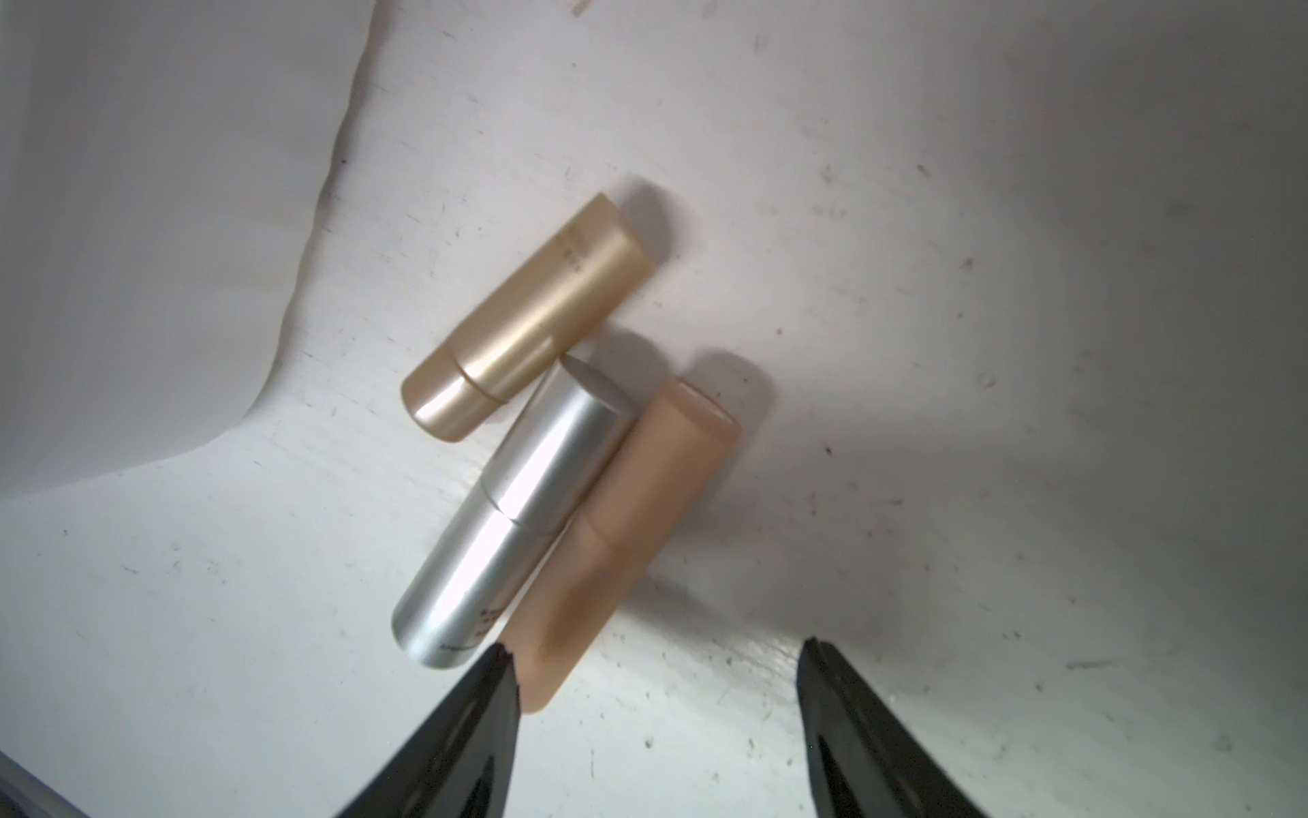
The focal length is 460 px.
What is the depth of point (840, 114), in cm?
10.3
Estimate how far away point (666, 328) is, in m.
0.113
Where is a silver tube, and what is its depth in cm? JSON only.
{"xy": [565, 435], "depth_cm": 9.9}
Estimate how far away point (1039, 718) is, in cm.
11.0
